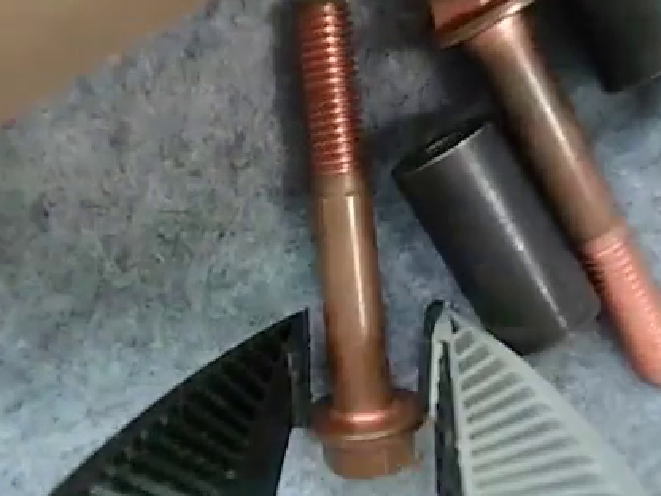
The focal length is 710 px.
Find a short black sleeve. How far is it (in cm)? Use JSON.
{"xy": [494, 234], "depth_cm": 10.0}
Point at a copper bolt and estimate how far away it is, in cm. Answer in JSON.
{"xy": [350, 244], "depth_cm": 10.6}
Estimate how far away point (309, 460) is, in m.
0.124
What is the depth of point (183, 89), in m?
0.112
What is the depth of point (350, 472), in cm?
10.6
